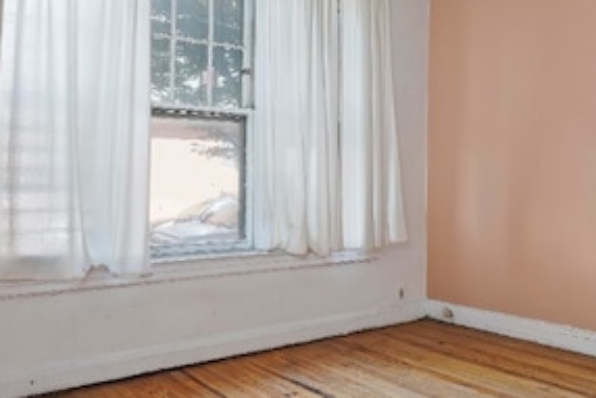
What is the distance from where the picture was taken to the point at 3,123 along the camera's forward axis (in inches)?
119

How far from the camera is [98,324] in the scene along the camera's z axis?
341 centimetres

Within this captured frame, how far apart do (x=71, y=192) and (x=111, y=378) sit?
3.24 feet

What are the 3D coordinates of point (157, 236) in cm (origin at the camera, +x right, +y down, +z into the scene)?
(-77, 20, 374)

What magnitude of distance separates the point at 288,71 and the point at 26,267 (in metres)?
1.81

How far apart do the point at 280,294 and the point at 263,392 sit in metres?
0.88

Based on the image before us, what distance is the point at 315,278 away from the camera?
4174 mm

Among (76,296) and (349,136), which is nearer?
(76,296)

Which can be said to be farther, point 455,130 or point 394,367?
point 455,130

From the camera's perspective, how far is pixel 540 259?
3.96 m

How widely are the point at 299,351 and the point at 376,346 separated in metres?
0.48

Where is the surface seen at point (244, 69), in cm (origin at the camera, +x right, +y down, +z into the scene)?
(-31, -79, 395)

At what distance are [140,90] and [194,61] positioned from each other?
19.1 inches

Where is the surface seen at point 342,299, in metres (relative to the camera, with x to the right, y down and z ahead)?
(0.31, 0.66, 4.31)

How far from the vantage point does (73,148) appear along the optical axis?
10.4 feet

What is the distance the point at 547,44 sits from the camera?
3.89 metres

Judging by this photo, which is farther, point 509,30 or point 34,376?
point 509,30

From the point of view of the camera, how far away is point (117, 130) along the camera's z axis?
3315 millimetres

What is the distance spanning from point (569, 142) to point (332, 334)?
193 centimetres

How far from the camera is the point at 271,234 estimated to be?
3.93 m

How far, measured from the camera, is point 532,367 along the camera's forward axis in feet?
11.5
